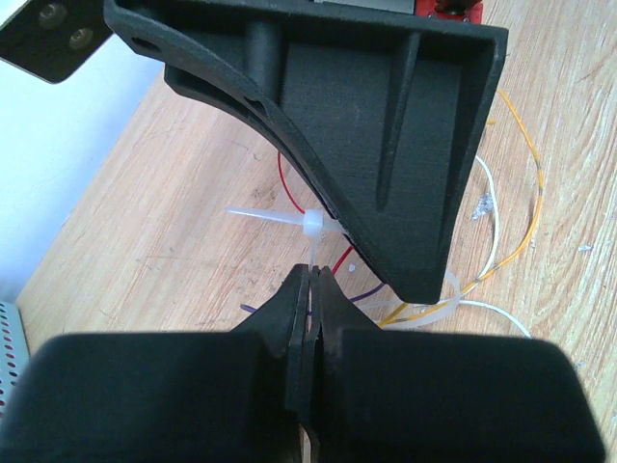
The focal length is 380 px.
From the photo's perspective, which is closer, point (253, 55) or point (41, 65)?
point (253, 55)

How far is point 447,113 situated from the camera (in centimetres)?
11.0

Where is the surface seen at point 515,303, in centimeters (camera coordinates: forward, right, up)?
(18.2, 10.0, -3.4)

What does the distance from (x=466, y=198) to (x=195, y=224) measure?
23.9 centimetres

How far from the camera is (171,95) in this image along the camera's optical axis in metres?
0.519

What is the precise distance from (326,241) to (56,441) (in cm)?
23.5

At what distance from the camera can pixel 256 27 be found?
9.5 centimetres

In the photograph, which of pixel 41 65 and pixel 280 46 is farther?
pixel 41 65

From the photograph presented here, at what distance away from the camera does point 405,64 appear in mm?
98

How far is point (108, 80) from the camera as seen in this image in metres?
0.581

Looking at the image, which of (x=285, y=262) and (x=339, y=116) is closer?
(x=339, y=116)

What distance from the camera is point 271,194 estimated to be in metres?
0.315

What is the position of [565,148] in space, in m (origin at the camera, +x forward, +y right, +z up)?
(0.203, 0.140, 0.046)

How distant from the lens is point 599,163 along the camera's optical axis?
0.191 metres

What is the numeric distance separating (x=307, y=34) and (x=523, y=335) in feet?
0.525

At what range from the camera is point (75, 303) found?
40.5 cm

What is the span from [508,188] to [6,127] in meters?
0.598
